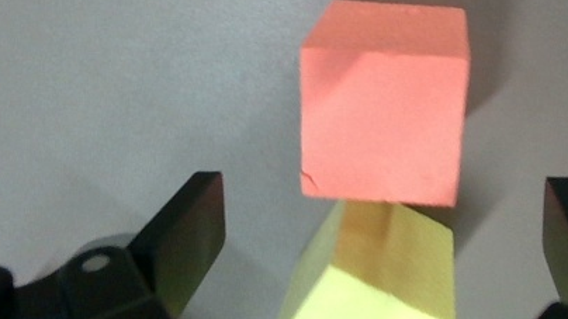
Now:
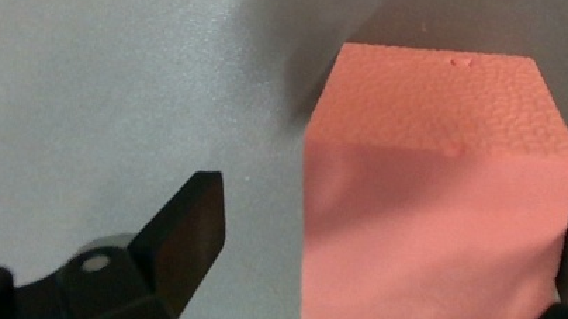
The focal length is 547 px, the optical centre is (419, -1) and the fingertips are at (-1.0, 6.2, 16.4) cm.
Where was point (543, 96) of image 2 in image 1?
[460, 28]
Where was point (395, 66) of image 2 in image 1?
[365, 12]
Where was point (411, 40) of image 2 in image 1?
out of view
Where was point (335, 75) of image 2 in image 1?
[324, 17]
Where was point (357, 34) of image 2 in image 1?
out of view
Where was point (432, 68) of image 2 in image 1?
[390, 13]
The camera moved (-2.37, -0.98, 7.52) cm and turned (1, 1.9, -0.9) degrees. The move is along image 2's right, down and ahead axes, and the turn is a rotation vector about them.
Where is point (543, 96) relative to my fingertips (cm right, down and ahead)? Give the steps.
Same point in image 1: (460, 28)
Lens distortion: small
Corrected for the turn = (460, 28) rotated by (-1, -1.9, 0.9) degrees = (441, 38)
Parallax in x = 441 - 543 = -102 px
Pixels from centre = 441 - 419 = 22 px
Depth = (focal length * move right - pixels from centre * move ahead) / parallax = (547 * (-2.37) - 22 * 7.52) / (-102) = (-1296.39 - 165.44) / (-102) = -1461.83 / (-102) = 14.3 cm
Right of the camera = (x - centre x) * depth / focal length = (543 - 419) * 14.3 / 547 = 3.2 cm
Down from the camera = (y - centre y) * depth / focal length = (96 - (-1)) * 14.3 / 547 = 2.5 cm
Offset = (right, down, depth) - fingertips = (3.2, 2.5, 14.3) - (-1.0, 6.2, 16.4) = (4.2, -3.7, -2.1) cm
Would the fingertips close on that exact spot? no
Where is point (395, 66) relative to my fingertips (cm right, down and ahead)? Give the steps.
Same point in image 1: (365, 12)
Lens distortion: small
Corrected for the turn = (365, 12) rotated by (-1, -1.9, 0.9) degrees = (346, 21)
Parallax in x = 346 - 395 = -49 px
Pixels from centre = 346 - 419 = -73 px
Depth = (focal length * move right - pixels from centre * move ahead) / parallax = (547 * (-2.37) - (-73) * 7.52) / (-49) = (-1296.39 - (-548.96)) / (-49) = -747.43 / (-49) = 15.3 cm
Right of the camera = (x - centre x) * depth / focal length = (395 - 419) * 15.3 / 547 = -0.7 cm
Down from the camera = (y - centre y) * depth / focal length = (66 - (-1)) * 15.3 / 547 = 1.9 cm
Offset = (right, down, depth) - fingertips = (-0.7, 1.9, 15.3) - (-1.0, 6.2, 16.4) = (0.3, -4.3, -1.1) cm
Would the fingertips close on that exact spot? no
